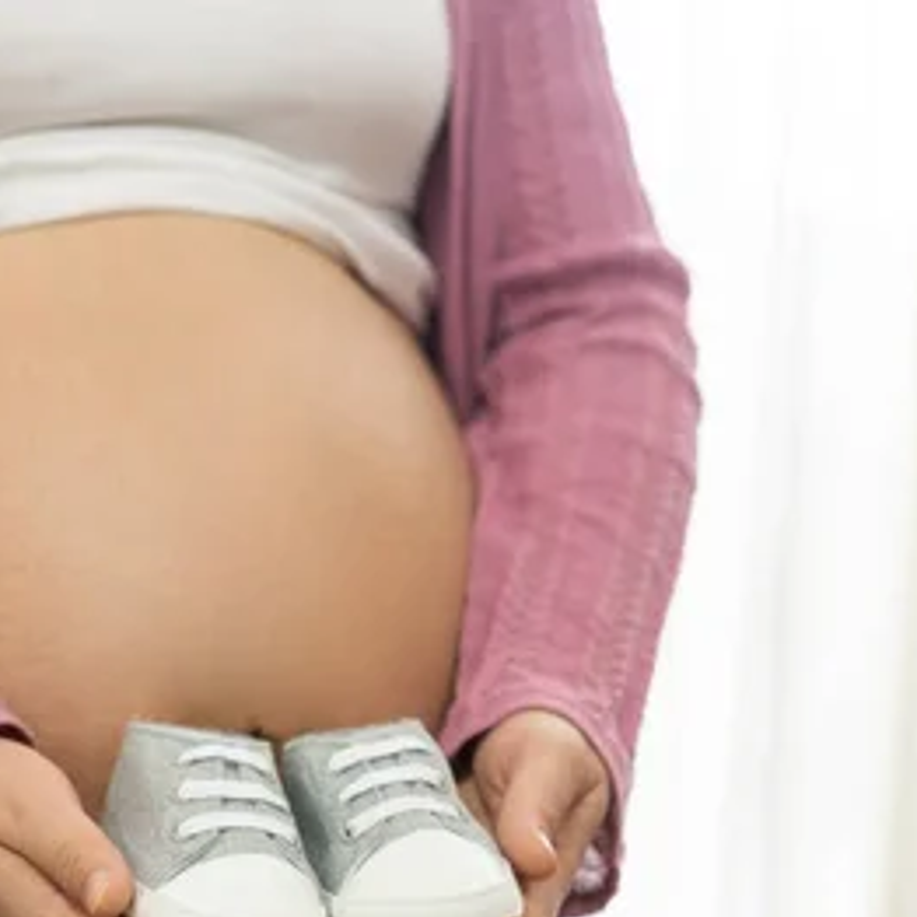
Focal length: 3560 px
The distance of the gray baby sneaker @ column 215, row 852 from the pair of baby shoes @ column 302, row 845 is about 0.051 metres.
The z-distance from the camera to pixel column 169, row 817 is 1.034 metres.
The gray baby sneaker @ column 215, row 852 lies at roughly 1.018 metres from the camera.
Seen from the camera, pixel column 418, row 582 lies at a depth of 1.206 metres.
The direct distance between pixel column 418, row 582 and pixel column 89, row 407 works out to 0.128 metres.
